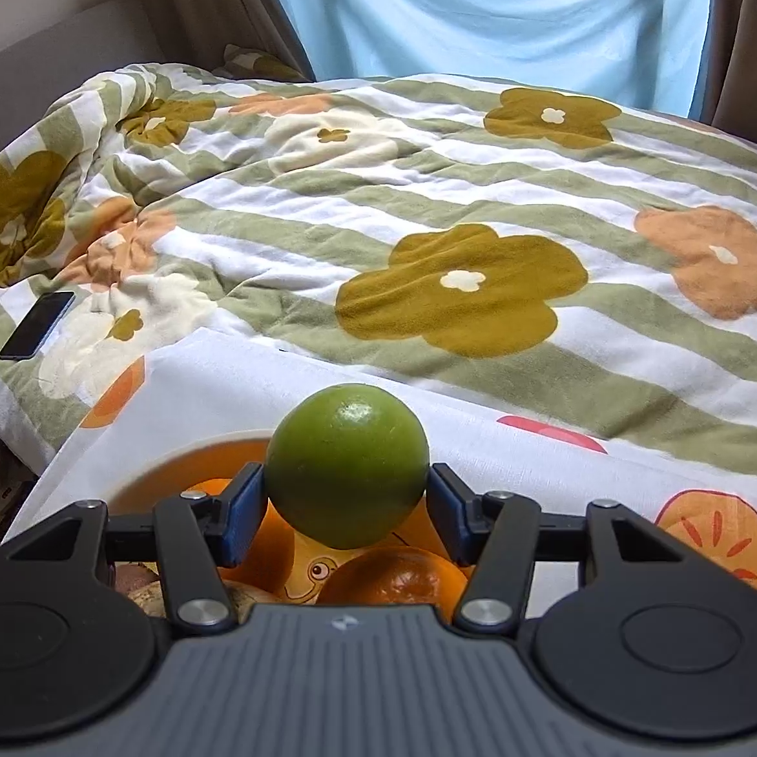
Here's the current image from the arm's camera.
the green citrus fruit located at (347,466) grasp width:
5 cm
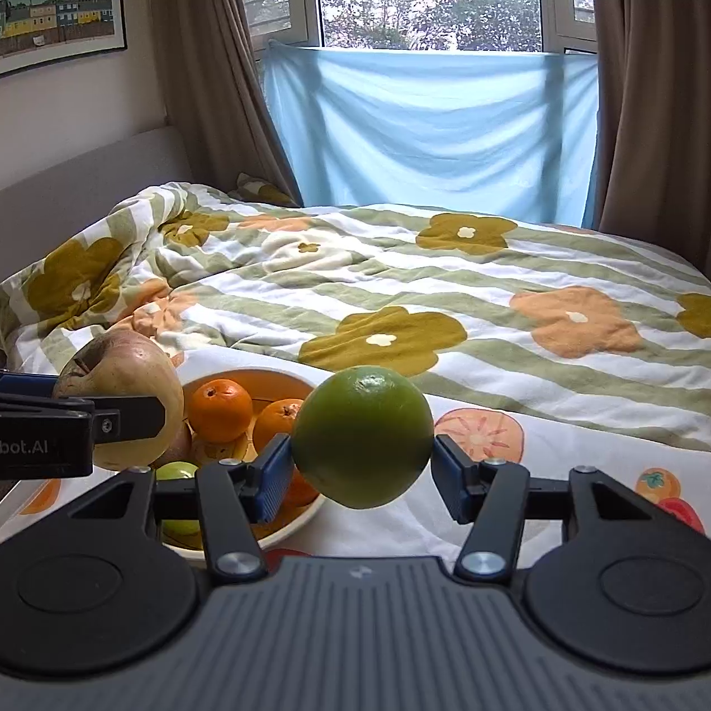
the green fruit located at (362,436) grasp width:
5 cm
